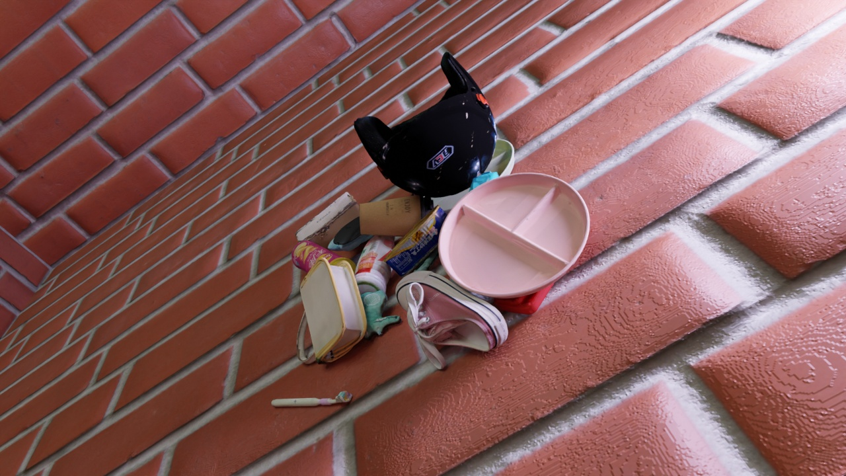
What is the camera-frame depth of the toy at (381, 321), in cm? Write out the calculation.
Edge pixels: (373, 291), (381, 334)
True size across the view ≈ 7.7 cm
Apparent size = √((381 − 373)² + (334 − 291)²) = 44 px
Focal length ≈ 610 px
Distance from the camera = focal length × true size / apparent size = 610 × 7.7 / 44 = 106.8 cm
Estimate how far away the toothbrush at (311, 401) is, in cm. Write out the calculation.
Edge pixels: (272, 406), (352, 396)
True size across the view ≈ 13.5 cm
Apparent size = √((352 − 272)² + (406 − 396)²) = 81 px
Distance from the camera = focal length × true size / apparent size = 610 × 13.5 / 81 = 101.7 cm
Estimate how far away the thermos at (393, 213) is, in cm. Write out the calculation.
Edge pixels: (359, 222), (428, 213)
True size across the view ≈ 13.6 cm
Apparent size = √((428 − 359)² + (222 − 213)²) = 70 px
Distance from the camera = focal length × true size / apparent size = 610 × 13.6 / 70 = 118.5 cm
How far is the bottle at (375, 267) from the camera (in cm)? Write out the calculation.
Edge pixels: (376, 236), (371, 292)
True size across the view ≈ 10.9 cm
Apparent size = √((376 − 371)² + (292 − 236)²) = 56 px
Distance from the camera = focal length × true size / apparent size = 610 × 10.9 / 56 = 118.7 cm
